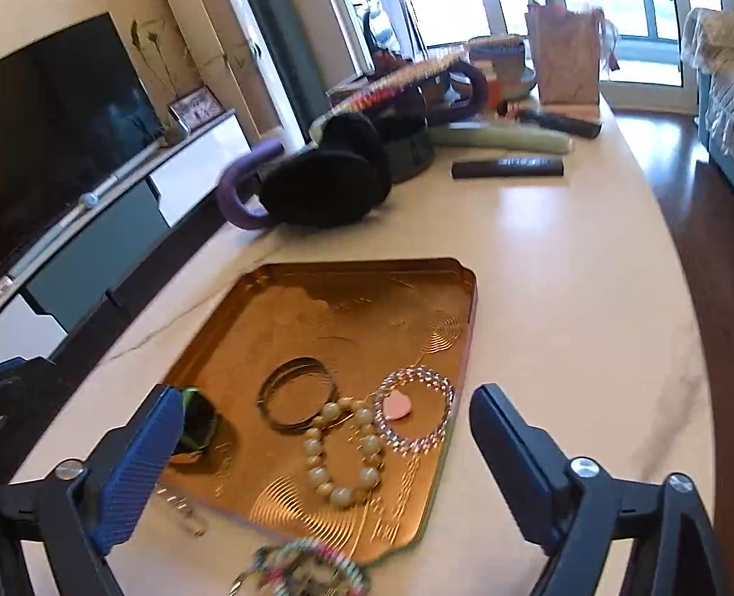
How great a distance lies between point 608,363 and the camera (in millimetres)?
238

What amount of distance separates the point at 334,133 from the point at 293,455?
13.68 inches

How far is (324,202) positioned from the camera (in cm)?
42.0

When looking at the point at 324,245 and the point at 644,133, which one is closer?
the point at 324,245

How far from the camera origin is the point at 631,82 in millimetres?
1421

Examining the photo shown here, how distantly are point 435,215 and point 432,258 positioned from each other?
11.0cm

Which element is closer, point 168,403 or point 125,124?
point 168,403

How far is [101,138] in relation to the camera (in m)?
1.112

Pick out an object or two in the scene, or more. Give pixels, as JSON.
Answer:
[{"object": "clear crystal bracelet", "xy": [416, 409]}, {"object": "cream bead bracelet", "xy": [344, 453]}]

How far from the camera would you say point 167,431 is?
0.301 ft

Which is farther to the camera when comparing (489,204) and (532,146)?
(532,146)

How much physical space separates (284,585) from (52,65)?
159.5cm

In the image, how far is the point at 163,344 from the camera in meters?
0.389

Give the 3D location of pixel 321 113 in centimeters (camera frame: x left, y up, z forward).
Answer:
(24.4, 106.0, 204.3)

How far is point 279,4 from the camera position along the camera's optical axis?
1592mm

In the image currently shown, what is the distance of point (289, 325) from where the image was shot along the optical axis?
35.8 centimetres

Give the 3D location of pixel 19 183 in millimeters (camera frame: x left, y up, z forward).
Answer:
(1132, 367, 851)

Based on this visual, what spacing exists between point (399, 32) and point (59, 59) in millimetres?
2519
